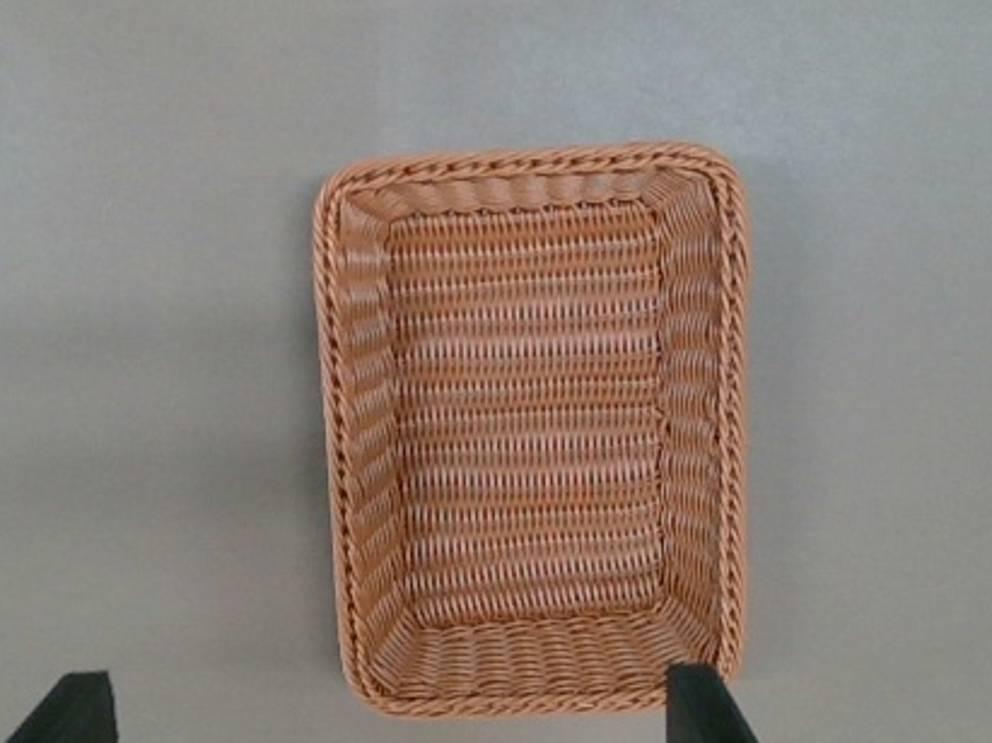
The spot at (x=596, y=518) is 0.00m above the table.
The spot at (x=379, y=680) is 0.05m above the table.
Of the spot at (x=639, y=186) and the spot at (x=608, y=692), the spot at (x=639, y=186) is lower.
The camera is 0.59m above the table.
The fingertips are 0.44m off the table.
